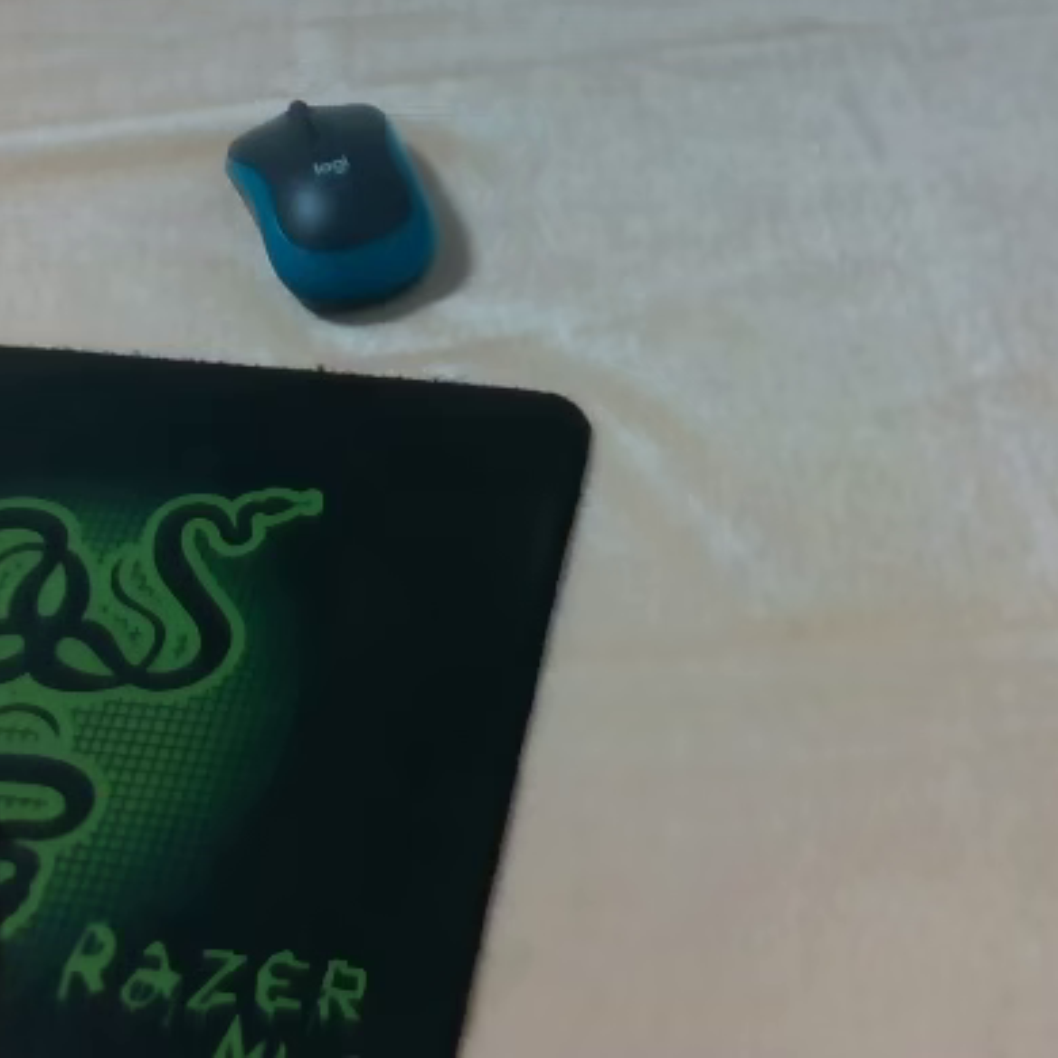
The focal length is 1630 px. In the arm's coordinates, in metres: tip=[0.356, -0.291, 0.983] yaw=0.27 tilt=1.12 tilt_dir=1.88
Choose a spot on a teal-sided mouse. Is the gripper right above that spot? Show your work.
Teal-sided mouse: at (332, 204)
Spot straight below the gripper: below the image
Error right in the image ~ -0.091 m
Error up in the image ~ 0.330 m
Image right, in the arm's axes = (cos(yaw), sin(yaw)) = (cos(0.27), sin(0.27)) = (0.964, 0.267)
Image up, in the arm's axes = (-sin(yaw), cos(yaw)) = (-0.267, 0.964)
Move = error right * image right + error up * image up = -0.091 * (0.964, 0.267) + 0.330 * (-0.267, 0.964) = (-0.176, 0.294) m
Goal = tip + move = (0.356, -0.291) + (-0.176, 0.294) = (0.180, 0.003) m
Distance to move = sqrt((-0.176)**2 + 0.294**2) = 0.343 m
Lined up (within 0.02 m)? 0.343 >= 0.02, so no
